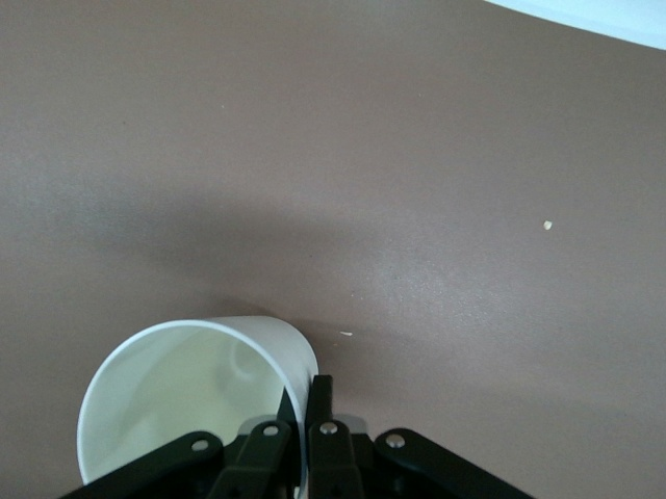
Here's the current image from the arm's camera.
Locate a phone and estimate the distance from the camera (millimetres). I can't see the phone here.
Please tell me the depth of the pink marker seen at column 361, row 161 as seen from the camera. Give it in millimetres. I can't tell, because I don't see any pink marker.
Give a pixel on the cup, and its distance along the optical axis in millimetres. column 188, row 399, 185 mm
